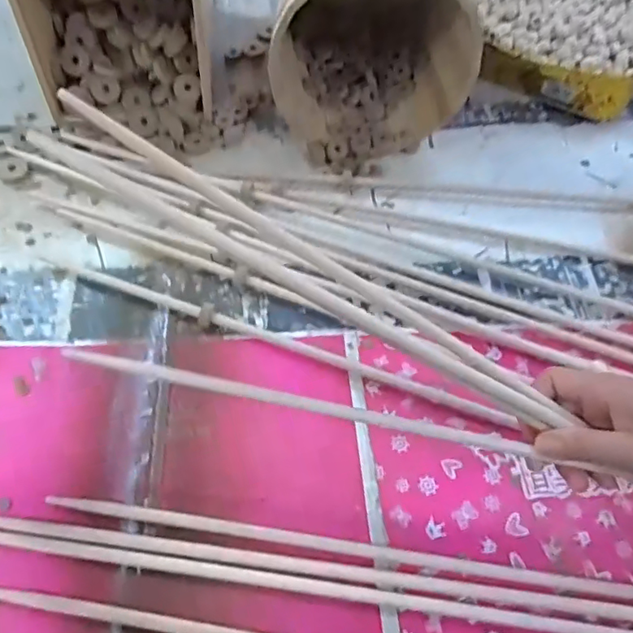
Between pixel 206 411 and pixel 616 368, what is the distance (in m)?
0.405

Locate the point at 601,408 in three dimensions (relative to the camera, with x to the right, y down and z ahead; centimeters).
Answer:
(19.9, 6.4, 39.7)

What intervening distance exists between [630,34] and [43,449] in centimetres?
89.0

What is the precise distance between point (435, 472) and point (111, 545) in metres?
0.285

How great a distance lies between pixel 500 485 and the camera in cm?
49.8

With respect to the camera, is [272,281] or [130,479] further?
[272,281]

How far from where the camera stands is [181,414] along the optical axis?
0.505m

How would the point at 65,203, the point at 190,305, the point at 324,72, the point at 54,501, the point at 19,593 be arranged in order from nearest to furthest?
the point at 19,593, the point at 54,501, the point at 190,305, the point at 65,203, the point at 324,72

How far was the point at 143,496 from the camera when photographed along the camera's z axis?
1.522ft

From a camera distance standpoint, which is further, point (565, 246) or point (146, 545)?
point (565, 246)

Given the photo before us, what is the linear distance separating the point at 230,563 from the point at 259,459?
0.294 ft

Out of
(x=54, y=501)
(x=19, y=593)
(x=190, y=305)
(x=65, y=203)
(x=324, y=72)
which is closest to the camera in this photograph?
(x=19, y=593)

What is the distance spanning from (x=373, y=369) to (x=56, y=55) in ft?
1.741

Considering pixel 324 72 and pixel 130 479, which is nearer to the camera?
pixel 130 479

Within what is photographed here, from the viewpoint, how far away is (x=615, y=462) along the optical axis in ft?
1.254

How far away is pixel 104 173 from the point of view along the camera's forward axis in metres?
0.648

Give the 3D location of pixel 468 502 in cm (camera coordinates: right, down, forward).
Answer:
(13.2, 16.3, 48.7)

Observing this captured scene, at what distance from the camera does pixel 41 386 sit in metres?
0.508

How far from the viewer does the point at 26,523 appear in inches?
16.86

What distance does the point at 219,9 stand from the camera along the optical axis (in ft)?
2.731

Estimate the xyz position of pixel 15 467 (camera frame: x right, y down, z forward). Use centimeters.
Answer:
(-26.5, 13.3, 46.6)

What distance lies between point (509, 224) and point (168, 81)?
1.478ft

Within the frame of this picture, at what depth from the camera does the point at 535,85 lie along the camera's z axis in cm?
73.9
